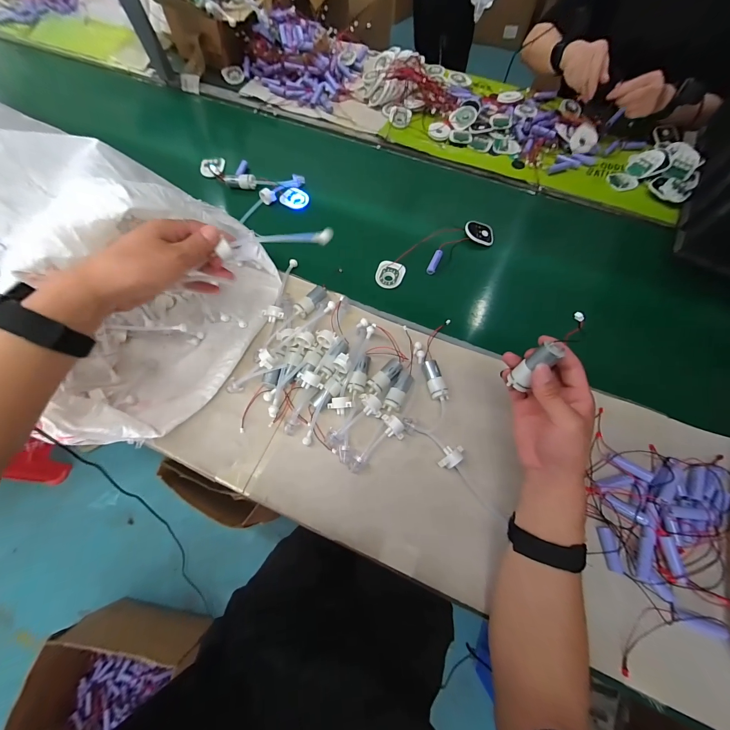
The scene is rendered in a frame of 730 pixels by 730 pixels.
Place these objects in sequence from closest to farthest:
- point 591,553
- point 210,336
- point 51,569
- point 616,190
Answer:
point 591,553 → point 210,336 → point 616,190 → point 51,569

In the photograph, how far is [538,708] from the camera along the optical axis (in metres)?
0.296

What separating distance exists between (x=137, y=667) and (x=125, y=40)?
1.851 m

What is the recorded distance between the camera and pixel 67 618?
109.4 cm

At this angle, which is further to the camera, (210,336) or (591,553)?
(210,336)

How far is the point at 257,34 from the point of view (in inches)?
30.06

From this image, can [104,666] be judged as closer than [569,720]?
No

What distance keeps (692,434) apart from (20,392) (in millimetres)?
757

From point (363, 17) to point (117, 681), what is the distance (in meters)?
3.166

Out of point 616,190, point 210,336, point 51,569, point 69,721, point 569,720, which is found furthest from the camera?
point 51,569

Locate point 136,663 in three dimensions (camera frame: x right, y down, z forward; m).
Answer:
(-0.668, 0.871, 0.908)

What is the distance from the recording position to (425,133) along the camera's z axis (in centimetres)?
70.7

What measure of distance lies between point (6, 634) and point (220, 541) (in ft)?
2.369

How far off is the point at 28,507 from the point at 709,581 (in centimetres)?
184.7

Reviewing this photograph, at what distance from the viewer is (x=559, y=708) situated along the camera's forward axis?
28.7 cm

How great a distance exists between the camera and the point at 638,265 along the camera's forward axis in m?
0.728

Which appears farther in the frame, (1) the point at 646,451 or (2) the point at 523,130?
(2) the point at 523,130

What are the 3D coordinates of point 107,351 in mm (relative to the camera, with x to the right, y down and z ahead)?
(-395, -21, 477)

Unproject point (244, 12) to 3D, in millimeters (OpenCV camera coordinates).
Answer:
(-281, -826, 728)

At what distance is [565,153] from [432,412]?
2.264ft

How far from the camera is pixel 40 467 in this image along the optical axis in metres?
1.152

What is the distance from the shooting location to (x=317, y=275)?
2.186 ft

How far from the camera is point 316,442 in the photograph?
458mm
